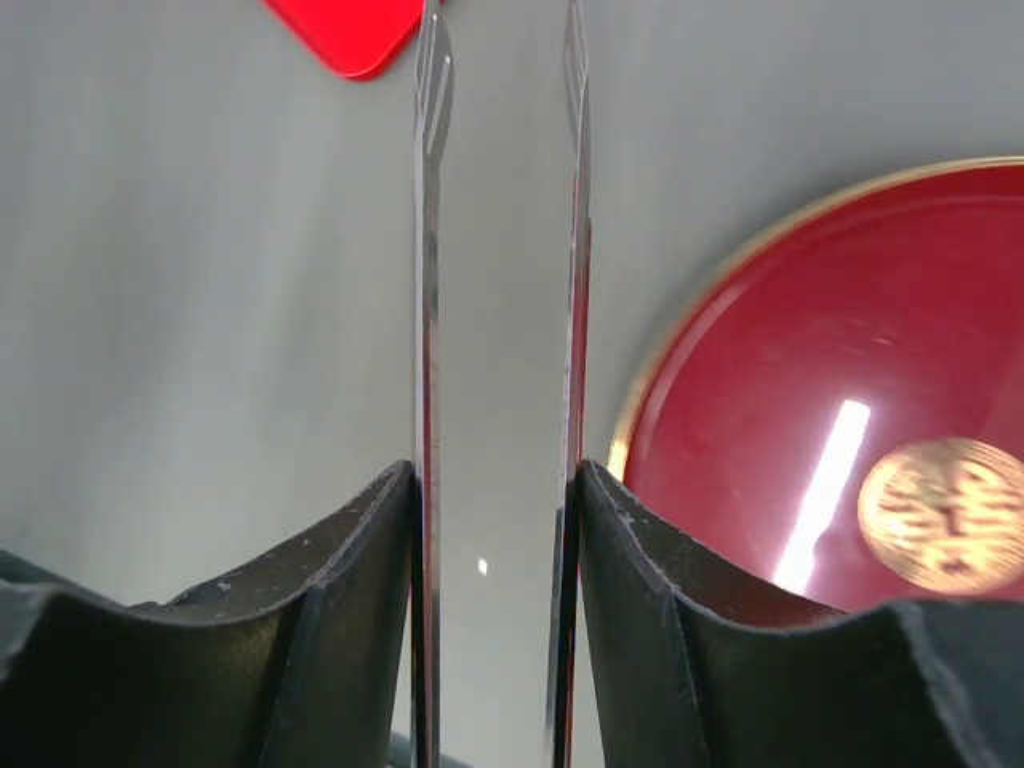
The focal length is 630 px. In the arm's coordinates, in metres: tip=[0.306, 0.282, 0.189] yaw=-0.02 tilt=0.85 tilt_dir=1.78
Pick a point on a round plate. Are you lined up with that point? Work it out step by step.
Round plate: pixel (823, 423)
Spot straight below the gripper: (584, 414)
Error right in the image ≈ 0.111 m
Error up in the image ≈ -0.001 m
Image right, in the arm's axes = (cos(yaw), sin(yaw)) = (cos(-0.02), sin(-0.02)) = (1.000, -0.020)
Image up, in the arm's axes = (-sin(yaw), cos(yaw)) = (0.020, 1.000)
Move = error right × image right + error up × image up = 0.111 × (1.000, -0.020) + (-0.001) × (0.020, 1.000) = (0.111, -0.003) m
New position = tip + move = (0.306, 0.282) + (0.111, -0.003) = (0.417, 0.279) m
Distance to move = √(0.111² + (-0.003)²) = 0.111 m
Lined up (within 0.02 m)? 0.111 ≥ 0.02, so no
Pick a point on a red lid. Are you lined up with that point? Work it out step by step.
Red lid: pixel (357, 36)
Spot straight below the gripper: (584, 414)
Error right in the image ≈ -0.120 m
Error up in the image ≈ 0.194 m
Image right, in the arm's axes = (cos(yaw), sin(yaw)) = (cos(-0.02), sin(-0.02)) = (1.000, -0.020)
Image up, in the arm's axes = (-sin(yaw), cos(yaw)) = (0.020, 1.000)
Move = error right × image right + error up × image up = -0.120 × (1.000, -0.020) + 0.194 × (0.020, 1.000) = (-0.116, 0.196) m
New position = tip + move = (0.306, 0.282) + (-0.116, 0.196) = (0.190, 0.478) m
Distance to move = √((-0.116)² + 0.196²) = 0.228 m
Lined up (within 0.02 m)? 0.228 ≥ 0.02, so no
